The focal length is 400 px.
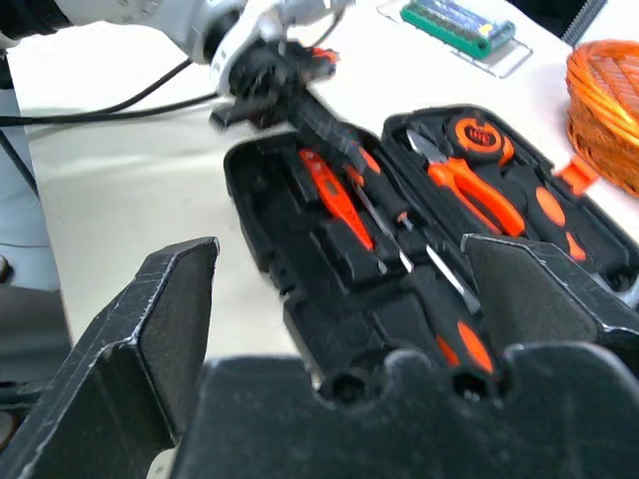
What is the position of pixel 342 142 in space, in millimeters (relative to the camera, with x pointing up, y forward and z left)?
(68, 277, -20)

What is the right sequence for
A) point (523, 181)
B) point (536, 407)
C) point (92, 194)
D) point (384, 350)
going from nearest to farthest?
1. point (536, 407)
2. point (384, 350)
3. point (92, 194)
4. point (523, 181)

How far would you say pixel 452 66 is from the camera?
0.52 metres

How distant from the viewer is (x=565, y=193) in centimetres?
33.4

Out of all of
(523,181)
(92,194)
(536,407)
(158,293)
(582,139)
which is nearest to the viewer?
(536,407)

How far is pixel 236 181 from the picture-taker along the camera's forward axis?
0.29 m

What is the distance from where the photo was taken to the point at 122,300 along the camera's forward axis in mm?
63

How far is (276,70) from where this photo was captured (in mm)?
238

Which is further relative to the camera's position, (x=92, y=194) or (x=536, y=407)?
(x=92, y=194)

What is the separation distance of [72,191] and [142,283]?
0.27 m

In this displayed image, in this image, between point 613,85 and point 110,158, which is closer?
point 110,158

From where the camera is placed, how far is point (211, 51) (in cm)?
25.9

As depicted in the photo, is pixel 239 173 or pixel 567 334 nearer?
pixel 567 334

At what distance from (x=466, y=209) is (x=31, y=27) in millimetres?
325

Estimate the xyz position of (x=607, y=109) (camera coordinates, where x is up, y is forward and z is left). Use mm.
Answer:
(121, 360, -272)

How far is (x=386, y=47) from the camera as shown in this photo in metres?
0.52

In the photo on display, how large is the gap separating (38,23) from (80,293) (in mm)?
173

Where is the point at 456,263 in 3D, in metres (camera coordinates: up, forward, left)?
(-0.017, 0.276, -0.100)

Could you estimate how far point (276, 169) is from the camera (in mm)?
313

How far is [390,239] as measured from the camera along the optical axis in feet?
0.93

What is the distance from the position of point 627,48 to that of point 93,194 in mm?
568

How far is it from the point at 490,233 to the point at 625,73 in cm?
34.1

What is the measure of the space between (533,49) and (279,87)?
559 millimetres
